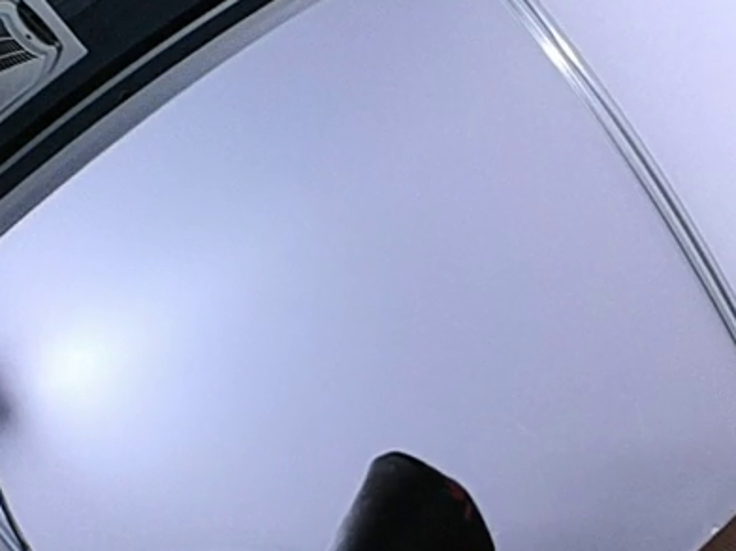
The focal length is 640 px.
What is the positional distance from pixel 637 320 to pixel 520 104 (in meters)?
0.342

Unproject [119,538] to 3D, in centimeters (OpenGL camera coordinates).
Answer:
(-33.1, -35.1, -76.0)

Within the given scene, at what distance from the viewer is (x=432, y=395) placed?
808 millimetres

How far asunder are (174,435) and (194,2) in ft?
8.472

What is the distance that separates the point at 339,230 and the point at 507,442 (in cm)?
35.6

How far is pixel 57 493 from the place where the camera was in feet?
2.470

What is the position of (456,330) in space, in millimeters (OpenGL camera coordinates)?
(113, -70, -814)

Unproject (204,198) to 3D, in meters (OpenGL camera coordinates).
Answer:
(-0.206, 0.098, -0.786)

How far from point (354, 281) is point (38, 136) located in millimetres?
2483

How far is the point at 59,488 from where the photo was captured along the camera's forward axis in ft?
2.472

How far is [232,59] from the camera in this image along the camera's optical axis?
795mm

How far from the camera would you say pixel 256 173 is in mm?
793

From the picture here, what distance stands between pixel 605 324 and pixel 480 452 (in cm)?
24.5

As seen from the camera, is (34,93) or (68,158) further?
(68,158)

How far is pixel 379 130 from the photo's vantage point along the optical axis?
0.811 metres

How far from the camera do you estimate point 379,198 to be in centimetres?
80.8

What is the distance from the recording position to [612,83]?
813 millimetres

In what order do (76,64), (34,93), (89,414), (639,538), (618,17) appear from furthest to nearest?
(76,64) → (34,93) → (639,538) → (89,414) → (618,17)

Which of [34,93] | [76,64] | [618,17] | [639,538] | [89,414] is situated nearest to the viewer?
[618,17]

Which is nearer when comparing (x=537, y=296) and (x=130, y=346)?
(x=130, y=346)

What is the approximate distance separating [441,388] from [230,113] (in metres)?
0.445

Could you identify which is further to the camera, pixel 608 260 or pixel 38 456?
pixel 608 260

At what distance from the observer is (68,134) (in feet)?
9.028
